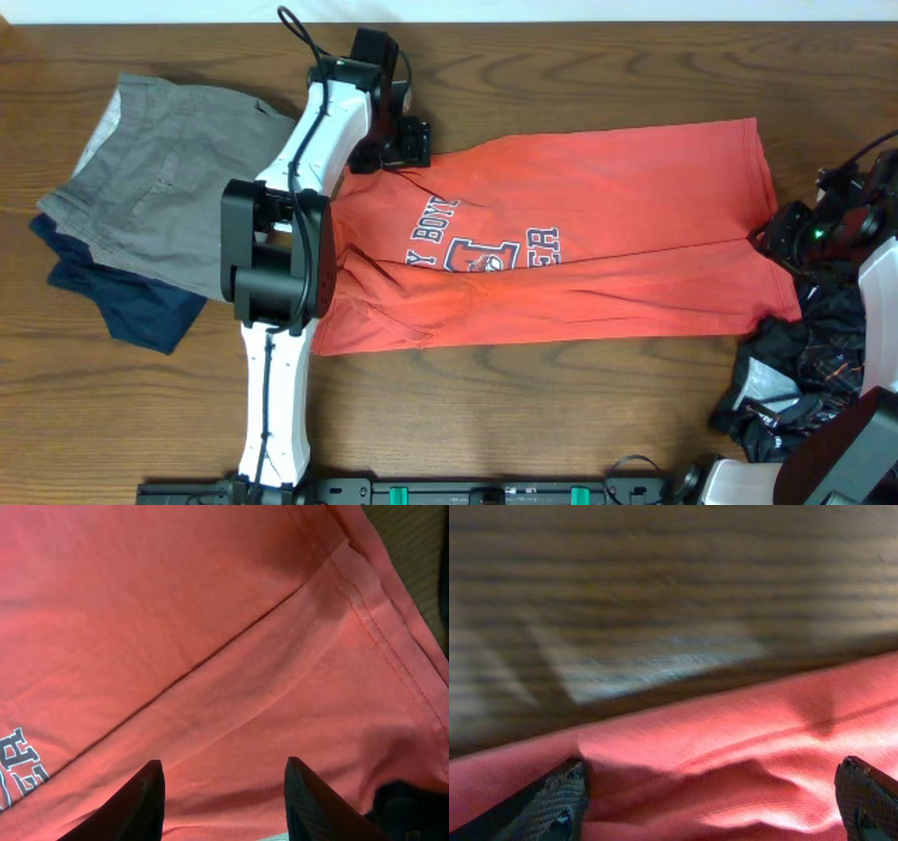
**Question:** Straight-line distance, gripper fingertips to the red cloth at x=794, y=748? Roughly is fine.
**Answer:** 33 mm

